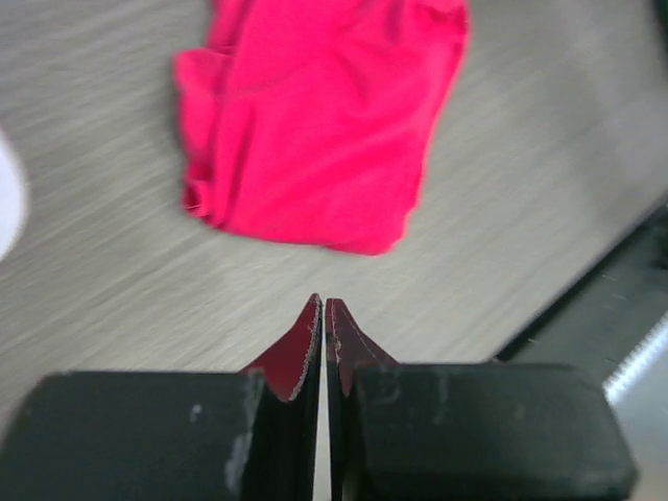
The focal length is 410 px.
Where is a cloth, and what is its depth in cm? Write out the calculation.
Pixel: (311, 99)
Opposite edges: (180, 127), (433, 127)
Span in the image = 433 - 180 = 253 px
Physical span ~ 17.7 cm
Distance from the camera = focal length * physical span / span in the image = 410 * 17.7 / 253 = 28.7 cm
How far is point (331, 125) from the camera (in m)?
0.265
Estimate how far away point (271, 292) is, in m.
0.302
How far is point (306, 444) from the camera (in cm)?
5.4
